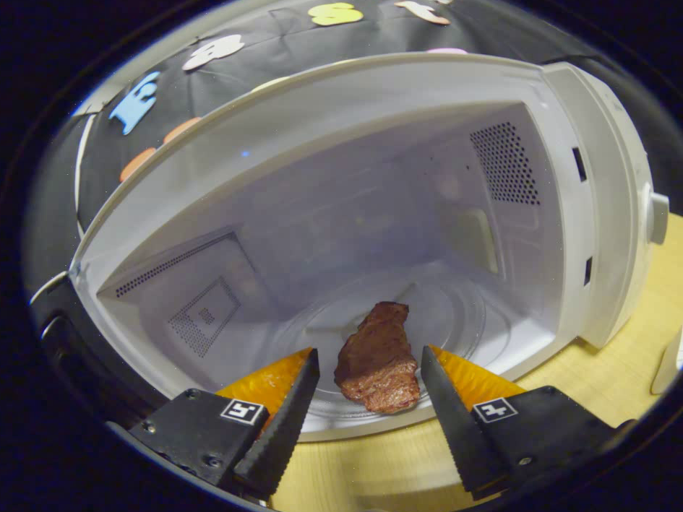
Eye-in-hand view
Q1. What depth does the camera see the spot at pixel 490,390 at (centimetres)? Leave out the unit.
A1. 7.3

Q2. Quick one: the spot at pixel 527,321 or the spot at pixel 296,359, which is farther out from the camera?
A2. spot at pixel 527,321

Q3. What distance is there between the spot at pixel 378,388 and the spot at pixel 490,390 (centimetres)? Leave out the unit.
A3. 9.8

Q4. How far away does the spot at pixel 406,354 sit from the point where this was shot (centimetres)? Leave out the unit.
A4. 16.8

